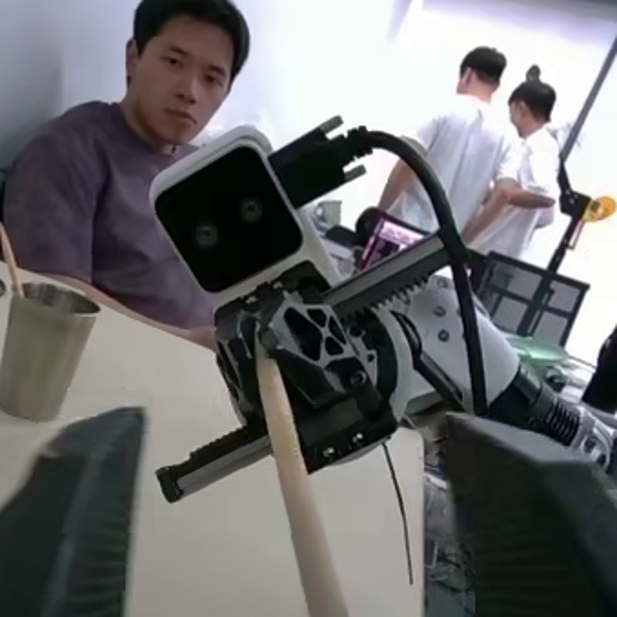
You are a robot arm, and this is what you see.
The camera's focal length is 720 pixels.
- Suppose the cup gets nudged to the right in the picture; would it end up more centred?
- yes
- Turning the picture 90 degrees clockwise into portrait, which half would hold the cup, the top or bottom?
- top
